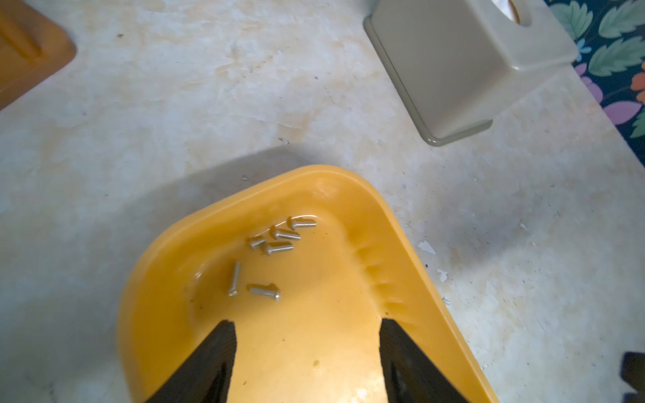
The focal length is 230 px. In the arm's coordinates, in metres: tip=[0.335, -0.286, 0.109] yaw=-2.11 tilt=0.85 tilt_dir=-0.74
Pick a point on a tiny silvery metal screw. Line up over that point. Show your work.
Tiny silvery metal screw: at (274, 294)
Spot straight below the gripper: (289, 311)
Error right in the picture ≈ -0.012 m
Error up in the picture ≈ 0.013 m
Picture right, in the arm's axes = (cos(yaw), sin(yaw)) = (cos(-2.11), sin(-2.11)) = (-0.513, -0.858)
Picture up, in the arm's axes = (-sin(yaw), cos(yaw)) = (0.858, -0.513)
Move = error right * picture right + error up * picture up = -0.012 * (-0.513, -0.858) + 0.013 * (0.858, -0.513) = (0.017, 0.004) m
Target = tip + move = (0.335, -0.286) + (0.017, 0.004) = (0.352, -0.282) m
Distance to move = sqrt(0.017^2 + 0.004^2) = 0.017 m
Lined up before moving (within 0.02 m)? 0.017 < 0.02, so yes
